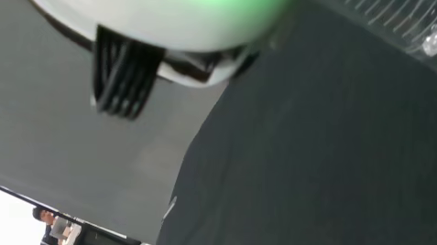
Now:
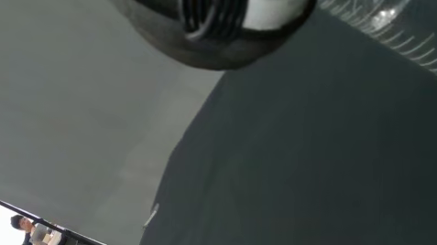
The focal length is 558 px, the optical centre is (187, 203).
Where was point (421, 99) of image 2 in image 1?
[418, 98]
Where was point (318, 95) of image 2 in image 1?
[325, 92]
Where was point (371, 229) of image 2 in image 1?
[371, 221]
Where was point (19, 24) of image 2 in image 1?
[35, 22]
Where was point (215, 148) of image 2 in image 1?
[229, 142]
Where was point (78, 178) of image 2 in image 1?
[96, 172]
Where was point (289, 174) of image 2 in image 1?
[298, 168]
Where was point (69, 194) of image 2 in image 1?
[87, 187]
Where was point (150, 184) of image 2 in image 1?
[167, 175]
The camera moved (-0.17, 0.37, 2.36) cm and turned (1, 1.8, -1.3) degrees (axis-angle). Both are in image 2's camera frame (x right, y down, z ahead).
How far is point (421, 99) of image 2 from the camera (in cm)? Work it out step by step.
In image 1: (418, 98)
Lens distortion: small
Corrected for the turn = (418, 98) rotated by (-1, -1.8, 1.3) degrees = (399, 114)
Disparity in x = 399 − 421 = -22 px
Pixels from centre = 399 − 187 = 212 px
Depth = (focal length × move right − pixels from centre × move ahead) / disparity = (558 × (-0.17) − 212 × 2.36) / (-22) = (-94.86 − 500.32) / (-22) = -595.18 / (-22) = 27.1 cm
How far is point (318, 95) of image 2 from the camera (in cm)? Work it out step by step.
In image 1: (325, 92)
Lens distortion: small
Corrected for the turn = (325, 92) rotated by (-1, -1.8, 1.3) degrees = (308, 106)
Disparity in y = 106 − 95 = 11 px
Pixels from centre = 106 − 203 = -97 px
Depth = (focal length × move down − pixels from centre × move ahead) / disparity = (558 × 0.37 − (-97) × 2.36) / 11 = (206.46 − (-228.92)) / 11 = 435.38 / 11 = 39.6 cm
